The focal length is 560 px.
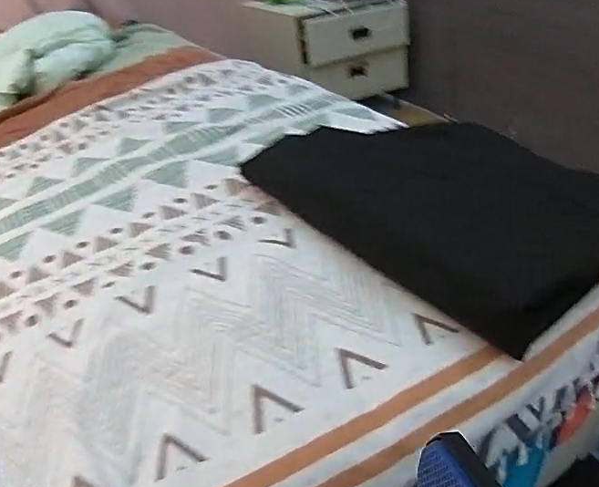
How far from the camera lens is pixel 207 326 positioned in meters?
0.509

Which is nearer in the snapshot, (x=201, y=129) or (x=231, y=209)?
(x=231, y=209)

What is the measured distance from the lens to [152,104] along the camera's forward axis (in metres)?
1.012

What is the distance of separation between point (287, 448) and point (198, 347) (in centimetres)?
13.6

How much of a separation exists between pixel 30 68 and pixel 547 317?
1255 mm

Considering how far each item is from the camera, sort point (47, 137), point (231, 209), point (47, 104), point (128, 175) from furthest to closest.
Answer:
point (47, 104) > point (47, 137) > point (128, 175) > point (231, 209)

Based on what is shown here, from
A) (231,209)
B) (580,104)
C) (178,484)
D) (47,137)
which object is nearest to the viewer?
(178,484)

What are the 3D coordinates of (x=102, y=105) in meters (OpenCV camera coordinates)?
(-0.383, -0.281, 1.047)

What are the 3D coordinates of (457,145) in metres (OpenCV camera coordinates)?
(0.192, -0.118, 0.652)

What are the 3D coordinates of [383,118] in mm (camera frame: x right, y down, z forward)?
(137, -199, 877)

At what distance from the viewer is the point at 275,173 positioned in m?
0.649

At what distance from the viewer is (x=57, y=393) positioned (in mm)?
451

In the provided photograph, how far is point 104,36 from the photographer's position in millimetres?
1480

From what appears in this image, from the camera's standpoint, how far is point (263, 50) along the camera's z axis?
1.872 metres

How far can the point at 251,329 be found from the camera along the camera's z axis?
1.636ft

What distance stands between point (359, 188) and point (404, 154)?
0.100 meters

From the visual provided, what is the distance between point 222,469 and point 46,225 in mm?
485

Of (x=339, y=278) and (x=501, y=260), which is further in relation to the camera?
(x=339, y=278)

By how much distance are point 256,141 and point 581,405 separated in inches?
22.76

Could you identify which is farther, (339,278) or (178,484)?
(339,278)

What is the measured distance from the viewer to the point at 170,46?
1.462 metres

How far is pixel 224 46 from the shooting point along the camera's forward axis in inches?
76.77

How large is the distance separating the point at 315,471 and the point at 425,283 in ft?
0.657
